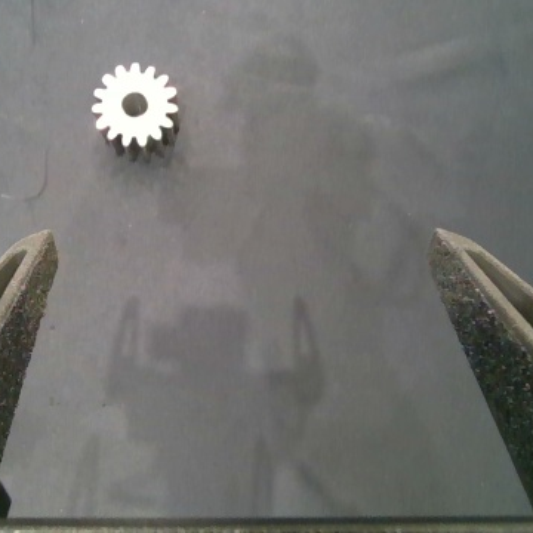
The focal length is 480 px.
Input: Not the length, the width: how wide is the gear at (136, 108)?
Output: 5.0 cm
